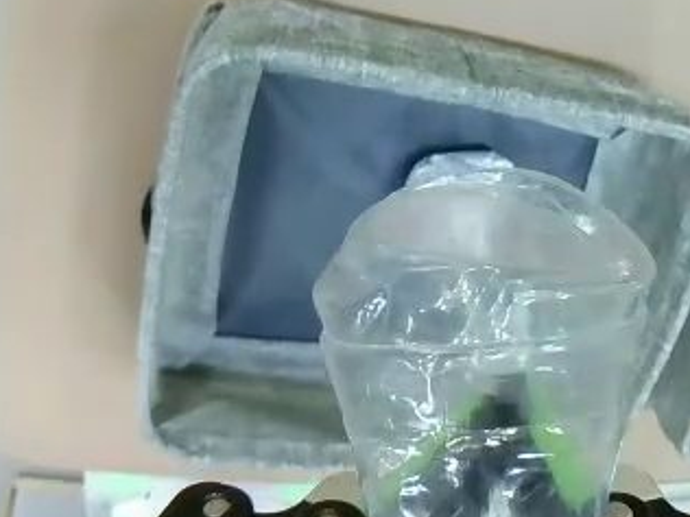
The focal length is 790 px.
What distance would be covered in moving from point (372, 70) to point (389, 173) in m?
0.118

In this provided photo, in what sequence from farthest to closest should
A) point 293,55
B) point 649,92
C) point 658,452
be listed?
point 658,452 → point 649,92 → point 293,55

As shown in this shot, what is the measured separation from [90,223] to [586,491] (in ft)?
1.212

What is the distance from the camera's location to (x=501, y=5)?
403 mm

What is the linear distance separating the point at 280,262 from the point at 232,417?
9.2cm

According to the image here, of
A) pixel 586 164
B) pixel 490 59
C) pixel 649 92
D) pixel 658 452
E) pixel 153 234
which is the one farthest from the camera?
pixel 658 452

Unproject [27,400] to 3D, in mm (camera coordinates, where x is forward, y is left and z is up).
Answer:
(475, 204, -90)

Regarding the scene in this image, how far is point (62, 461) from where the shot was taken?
0.502m

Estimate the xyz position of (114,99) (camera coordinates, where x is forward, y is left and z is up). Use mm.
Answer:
(396, 121, 81)

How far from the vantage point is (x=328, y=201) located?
43.7 cm

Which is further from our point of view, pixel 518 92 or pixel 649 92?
pixel 649 92

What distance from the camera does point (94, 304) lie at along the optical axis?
45.0 cm

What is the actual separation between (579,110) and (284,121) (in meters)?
0.153

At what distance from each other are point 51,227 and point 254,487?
229mm

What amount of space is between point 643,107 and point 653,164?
0.264 feet

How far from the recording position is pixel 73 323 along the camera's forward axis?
45.5 centimetres

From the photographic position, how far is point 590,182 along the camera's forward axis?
0.456m

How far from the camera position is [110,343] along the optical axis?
1.524ft

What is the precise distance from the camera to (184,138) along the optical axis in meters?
0.331

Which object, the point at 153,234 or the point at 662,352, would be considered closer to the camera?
the point at 153,234

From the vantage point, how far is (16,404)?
47.5 cm

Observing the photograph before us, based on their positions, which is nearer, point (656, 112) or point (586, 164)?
point (656, 112)

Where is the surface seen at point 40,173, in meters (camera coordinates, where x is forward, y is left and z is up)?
(0.408, 0.166, 0.044)
